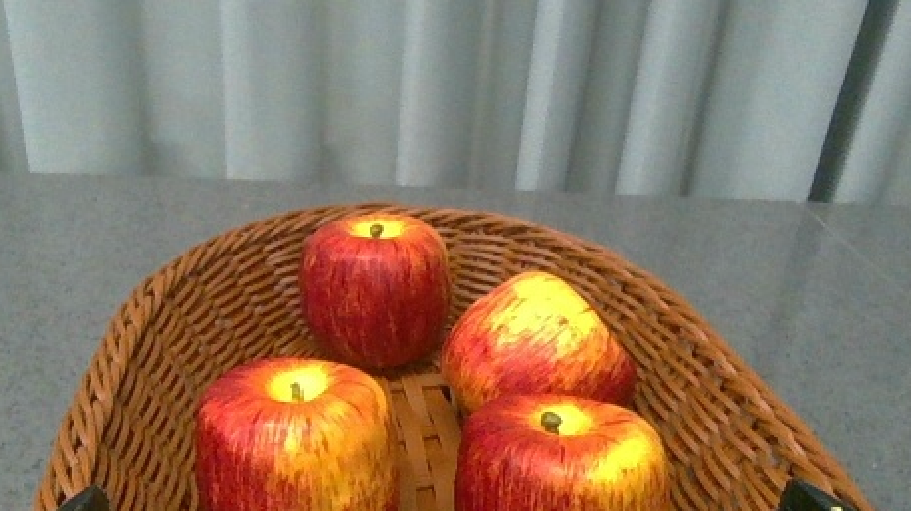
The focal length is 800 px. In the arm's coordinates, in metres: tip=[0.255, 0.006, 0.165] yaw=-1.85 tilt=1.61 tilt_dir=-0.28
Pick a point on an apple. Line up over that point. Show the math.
Apple: pixel (561, 490)
Where the gripper would land: below the image
Error right in the image ≈ 0.051 m
Error up in the image ≈ 0.098 m
Image right, in the arm's axes = (cos(yaw), sin(yaw)) = (cos(-1.85), sin(-1.85)) = (-0.276, -0.961)
Image up, in the arm's axes = (-sin(yaw), cos(yaw)) = (0.961, -0.276)
Move = error right × image right + error up × image up = 0.051 × (-0.276, -0.961) + 0.098 × (0.961, -0.276) = (0.080, -0.076) m
Goal = tip + move = (0.255, 0.006) + (0.080, -0.076) = (0.335, -0.070) m
Distance to move = √(0.080² + (-0.076)²) = 0.110 m
Lined up before the move (within 0.02 m)? 0.110 ≥ 0.02, so no
